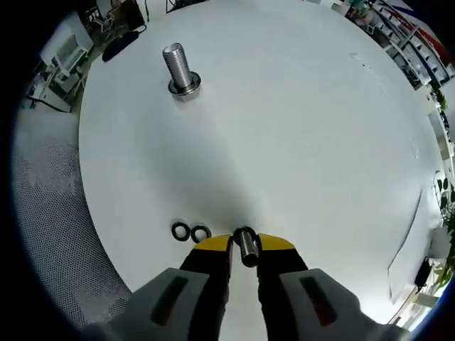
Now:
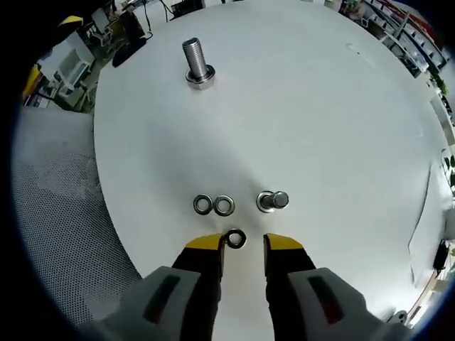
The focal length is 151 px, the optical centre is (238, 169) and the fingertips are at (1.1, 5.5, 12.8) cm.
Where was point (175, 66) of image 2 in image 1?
[161, 69]
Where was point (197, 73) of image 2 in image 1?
[181, 83]
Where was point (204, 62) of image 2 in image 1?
[188, 72]
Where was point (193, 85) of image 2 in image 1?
[176, 97]
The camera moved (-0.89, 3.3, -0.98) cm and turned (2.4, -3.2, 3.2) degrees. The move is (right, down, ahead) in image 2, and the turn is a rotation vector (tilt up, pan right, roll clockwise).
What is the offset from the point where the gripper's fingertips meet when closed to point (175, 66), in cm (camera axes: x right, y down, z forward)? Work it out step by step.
Match in image 1: (161, 69)
Lens distortion: too large to triangulate
Depth ~ 18.8 cm
Right of the camera ~ -10.2 cm
Down from the camera ~ -16.8 cm
From the fingertips = (right, down, depth) - fingertips = (-10.2, -16.8, 18.8) - (1.1, 5.5, 12.8) = (-11.3, -22.3, 6.0) cm
Would the fingertips close on that exact spot? no
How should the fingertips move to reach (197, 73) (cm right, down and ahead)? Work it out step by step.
Match in image 1: (181, 83)
Lens distortion: too large to triangulate
Depth ~ 14.9 cm
Right of the camera ~ -4.8 cm
Down from the camera ~ -11.5 cm
From the fingertips = (right, down, depth) - fingertips = (-4.8, -11.5, 14.9) - (1.1, 5.5, 12.8) = (-5.9, -17.0, 2.1) cm
Would the fingertips close on that exact spot? no
